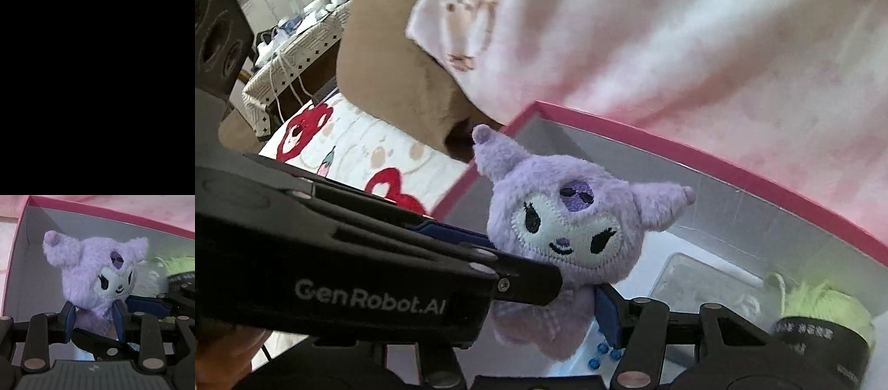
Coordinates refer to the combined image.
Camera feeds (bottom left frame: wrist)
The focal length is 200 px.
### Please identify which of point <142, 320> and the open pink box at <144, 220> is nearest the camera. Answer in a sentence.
Depth-wise, of point <142, 320> and the open pink box at <144, 220>, the nearer is point <142, 320>.

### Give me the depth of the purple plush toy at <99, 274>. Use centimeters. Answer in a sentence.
The distance from the camera to the purple plush toy at <99, 274> is 14.7 centimeters.

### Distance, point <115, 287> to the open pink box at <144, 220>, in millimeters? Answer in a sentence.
Measured point to point, point <115, 287> and the open pink box at <144, 220> are 90 millimeters apart.

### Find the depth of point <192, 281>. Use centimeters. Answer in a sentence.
Point <192, 281> appears at a camera distance of 25.5 centimeters.

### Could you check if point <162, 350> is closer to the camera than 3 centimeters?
No.

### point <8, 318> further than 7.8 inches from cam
No.

